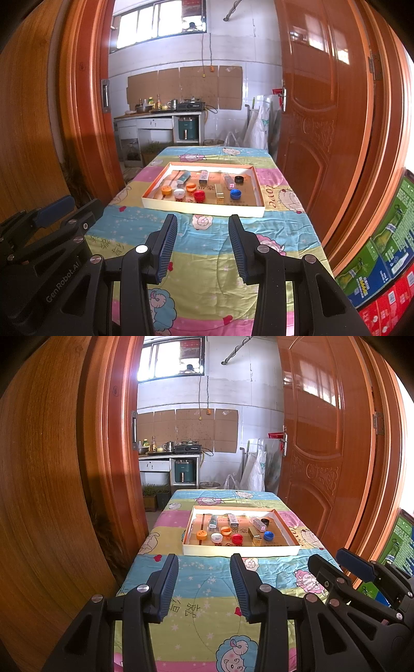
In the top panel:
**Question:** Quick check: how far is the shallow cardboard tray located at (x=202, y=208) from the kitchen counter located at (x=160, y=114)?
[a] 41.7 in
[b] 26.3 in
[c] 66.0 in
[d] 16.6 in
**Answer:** [c] 66.0 in

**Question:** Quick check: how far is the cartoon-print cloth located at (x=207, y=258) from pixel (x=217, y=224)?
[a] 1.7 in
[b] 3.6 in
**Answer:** [b] 3.6 in

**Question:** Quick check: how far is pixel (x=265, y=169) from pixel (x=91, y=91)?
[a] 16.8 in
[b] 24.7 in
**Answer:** [b] 24.7 in

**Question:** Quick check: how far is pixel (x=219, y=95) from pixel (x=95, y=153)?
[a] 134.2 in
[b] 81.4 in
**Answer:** [b] 81.4 in

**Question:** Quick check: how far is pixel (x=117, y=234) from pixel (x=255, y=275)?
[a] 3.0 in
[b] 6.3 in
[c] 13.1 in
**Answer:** [c] 13.1 in

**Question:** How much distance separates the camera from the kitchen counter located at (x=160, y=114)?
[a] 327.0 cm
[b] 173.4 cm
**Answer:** [b] 173.4 cm

